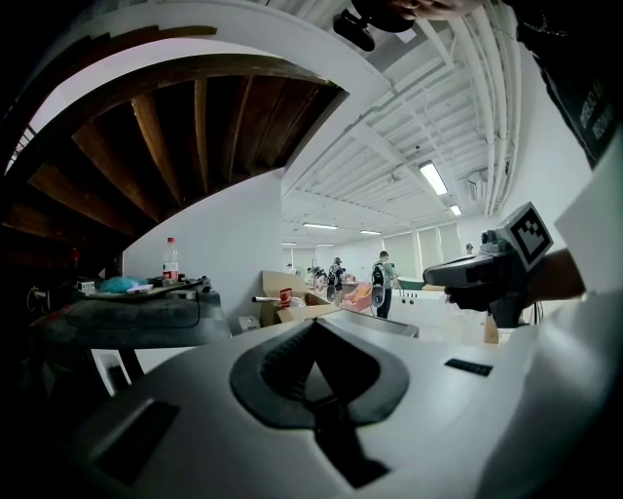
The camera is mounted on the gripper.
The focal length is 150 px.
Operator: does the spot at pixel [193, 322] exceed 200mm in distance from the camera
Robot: Yes.
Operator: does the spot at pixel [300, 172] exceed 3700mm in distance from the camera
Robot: No.
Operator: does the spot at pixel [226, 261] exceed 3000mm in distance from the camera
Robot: No.
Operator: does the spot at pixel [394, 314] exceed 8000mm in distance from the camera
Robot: No.
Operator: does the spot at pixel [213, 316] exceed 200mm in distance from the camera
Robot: Yes.
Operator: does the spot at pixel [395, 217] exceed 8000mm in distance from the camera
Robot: No.
